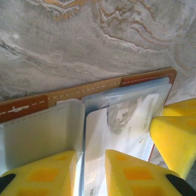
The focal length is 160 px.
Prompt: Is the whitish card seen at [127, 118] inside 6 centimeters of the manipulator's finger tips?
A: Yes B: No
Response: A

